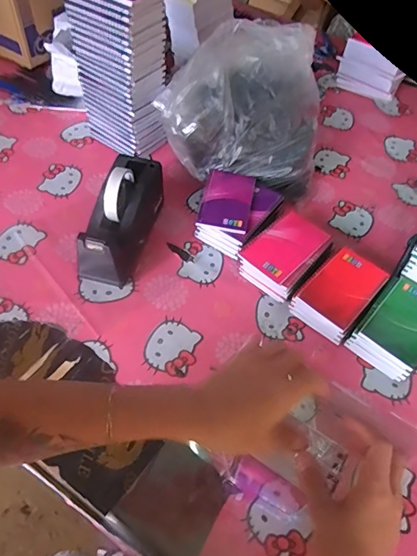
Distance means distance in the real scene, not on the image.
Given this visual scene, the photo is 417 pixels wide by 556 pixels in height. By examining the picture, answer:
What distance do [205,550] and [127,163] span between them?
0.559 meters

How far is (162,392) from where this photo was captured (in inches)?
14.90

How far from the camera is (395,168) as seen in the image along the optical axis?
908mm

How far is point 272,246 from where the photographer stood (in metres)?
0.674

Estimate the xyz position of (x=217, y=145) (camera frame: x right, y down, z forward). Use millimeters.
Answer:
(16, -227, 760)

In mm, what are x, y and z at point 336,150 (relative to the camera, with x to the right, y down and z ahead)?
(269, -268, 934)

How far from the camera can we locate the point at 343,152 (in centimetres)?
93.5

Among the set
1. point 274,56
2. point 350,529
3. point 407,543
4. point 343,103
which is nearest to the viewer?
point 350,529

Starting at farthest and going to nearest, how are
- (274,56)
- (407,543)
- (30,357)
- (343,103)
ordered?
(343,103)
(274,56)
(30,357)
(407,543)

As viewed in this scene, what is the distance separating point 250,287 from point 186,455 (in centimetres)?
27.7

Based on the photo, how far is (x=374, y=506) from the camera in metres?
0.353

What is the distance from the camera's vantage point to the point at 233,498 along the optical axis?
0.516 m

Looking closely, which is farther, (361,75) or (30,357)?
(361,75)

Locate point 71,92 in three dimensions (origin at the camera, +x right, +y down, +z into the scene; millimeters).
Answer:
(-300, -408, 973)

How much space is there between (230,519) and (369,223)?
1.810ft

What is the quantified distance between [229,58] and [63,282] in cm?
47.1

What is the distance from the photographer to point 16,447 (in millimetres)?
346

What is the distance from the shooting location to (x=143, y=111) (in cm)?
81.0

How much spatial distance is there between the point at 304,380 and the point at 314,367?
23.5 centimetres

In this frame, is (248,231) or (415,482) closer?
(415,482)

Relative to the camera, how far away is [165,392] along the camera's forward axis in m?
0.379

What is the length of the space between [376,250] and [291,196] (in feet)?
0.590
